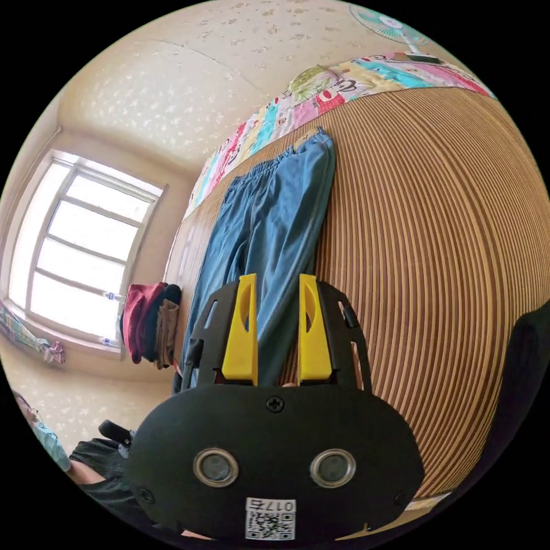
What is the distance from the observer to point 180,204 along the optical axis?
1.436 metres

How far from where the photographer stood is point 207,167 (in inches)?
43.12

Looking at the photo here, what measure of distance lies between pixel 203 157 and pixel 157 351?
163.7 centimetres

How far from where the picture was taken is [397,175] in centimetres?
15.3

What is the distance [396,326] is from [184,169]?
2060mm

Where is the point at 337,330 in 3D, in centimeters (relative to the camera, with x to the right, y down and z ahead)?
(3.1, 2.5, 7.6)

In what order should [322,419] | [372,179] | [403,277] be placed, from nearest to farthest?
[322,419] < [403,277] < [372,179]

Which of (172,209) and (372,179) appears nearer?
(372,179)

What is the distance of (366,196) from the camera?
183 mm

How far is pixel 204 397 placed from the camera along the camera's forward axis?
1.74 inches

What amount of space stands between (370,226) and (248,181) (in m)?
0.360

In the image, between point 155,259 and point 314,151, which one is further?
point 155,259

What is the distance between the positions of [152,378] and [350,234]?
2131 millimetres

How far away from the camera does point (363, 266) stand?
16.9cm

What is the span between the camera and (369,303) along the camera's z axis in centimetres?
15.5

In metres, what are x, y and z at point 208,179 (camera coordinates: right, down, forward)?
(-0.440, -0.675, 0.884)

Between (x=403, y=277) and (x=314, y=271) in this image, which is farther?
(x=314, y=271)

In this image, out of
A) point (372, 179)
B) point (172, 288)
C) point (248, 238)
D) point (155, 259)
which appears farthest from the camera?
point (155, 259)

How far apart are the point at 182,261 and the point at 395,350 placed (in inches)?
33.67

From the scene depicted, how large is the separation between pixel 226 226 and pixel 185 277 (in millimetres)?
335

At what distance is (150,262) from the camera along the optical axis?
129.5cm

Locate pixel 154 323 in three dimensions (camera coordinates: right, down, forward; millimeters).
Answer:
(-460, 163, 500)

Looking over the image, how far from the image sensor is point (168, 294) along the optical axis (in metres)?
0.567
